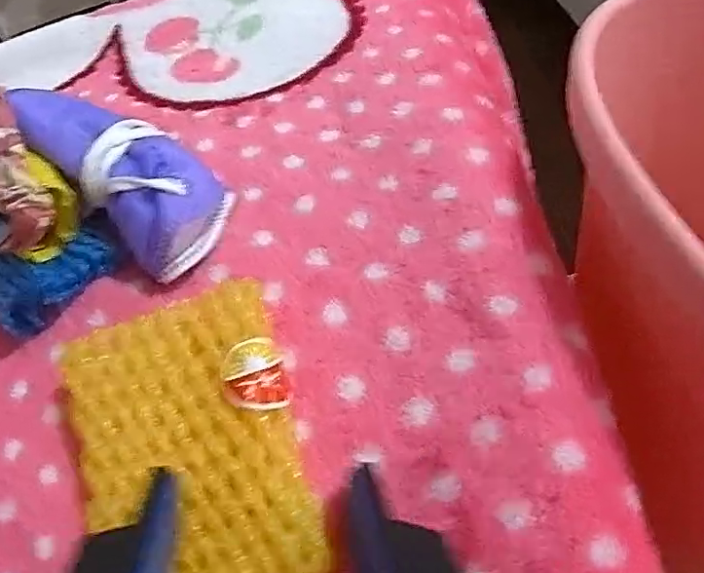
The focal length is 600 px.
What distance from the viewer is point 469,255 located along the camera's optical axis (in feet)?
0.512

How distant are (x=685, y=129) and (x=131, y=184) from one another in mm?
229

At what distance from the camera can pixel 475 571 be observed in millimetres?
108

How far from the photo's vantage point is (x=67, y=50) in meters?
0.280

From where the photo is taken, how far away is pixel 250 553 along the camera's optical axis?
0.111 meters

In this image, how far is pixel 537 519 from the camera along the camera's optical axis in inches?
4.36

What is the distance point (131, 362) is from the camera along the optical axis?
0.468 ft

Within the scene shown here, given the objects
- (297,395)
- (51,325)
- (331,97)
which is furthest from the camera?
(331,97)

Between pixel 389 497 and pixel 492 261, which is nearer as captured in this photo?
pixel 389 497

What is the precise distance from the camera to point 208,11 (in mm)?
271

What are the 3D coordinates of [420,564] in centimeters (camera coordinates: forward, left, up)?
(8.6, -1.2, -4.3)

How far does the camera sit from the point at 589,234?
157 millimetres

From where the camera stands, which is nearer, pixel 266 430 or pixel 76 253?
pixel 266 430

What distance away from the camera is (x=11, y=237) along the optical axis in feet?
0.489

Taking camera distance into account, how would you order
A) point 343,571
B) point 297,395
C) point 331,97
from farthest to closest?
point 331,97 > point 297,395 > point 343,571

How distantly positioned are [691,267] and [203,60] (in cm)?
21.9

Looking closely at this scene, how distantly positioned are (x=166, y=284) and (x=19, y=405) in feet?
0.191

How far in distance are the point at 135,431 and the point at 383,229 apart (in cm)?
8.8

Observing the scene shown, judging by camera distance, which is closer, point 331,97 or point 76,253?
point 76,253

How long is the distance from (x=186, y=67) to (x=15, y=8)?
1.528 m

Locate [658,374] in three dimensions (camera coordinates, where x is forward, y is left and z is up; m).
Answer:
(0.133, -0.076, -0.020)

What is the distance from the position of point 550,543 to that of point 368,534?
0.040 m

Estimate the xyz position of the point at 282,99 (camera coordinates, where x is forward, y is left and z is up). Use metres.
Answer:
(0.224, 0.025, 0.072)
